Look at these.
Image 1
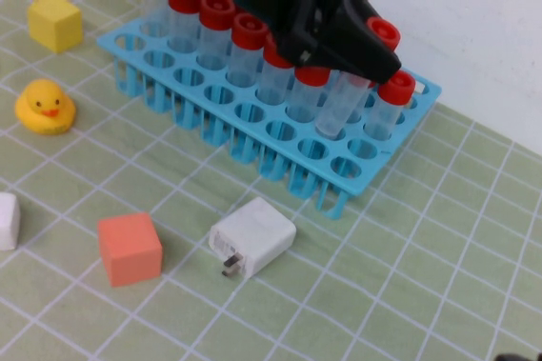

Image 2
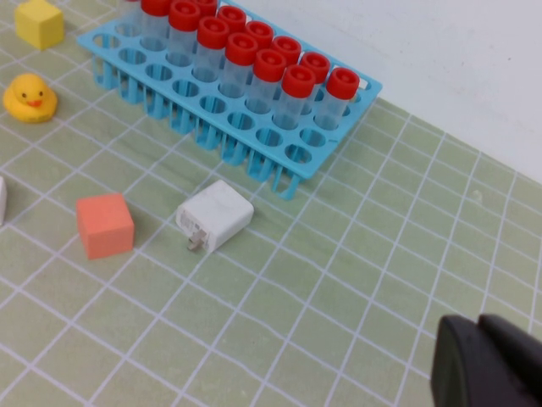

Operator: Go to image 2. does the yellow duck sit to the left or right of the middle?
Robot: left
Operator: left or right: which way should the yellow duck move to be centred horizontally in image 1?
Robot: right
